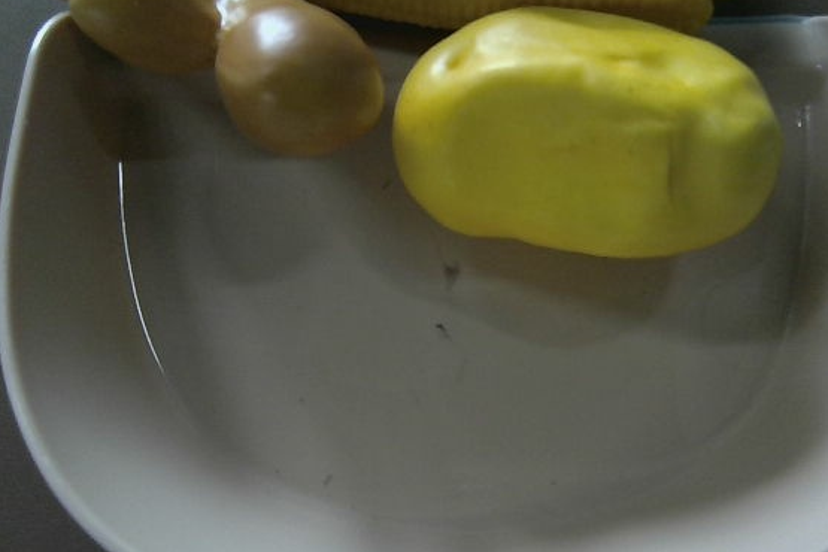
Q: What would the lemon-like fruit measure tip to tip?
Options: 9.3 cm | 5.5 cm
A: 9.3 cm
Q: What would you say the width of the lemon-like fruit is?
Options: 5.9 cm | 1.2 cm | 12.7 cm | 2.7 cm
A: 5.9 cm
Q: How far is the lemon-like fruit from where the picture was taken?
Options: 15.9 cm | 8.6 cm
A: 15.9 cm
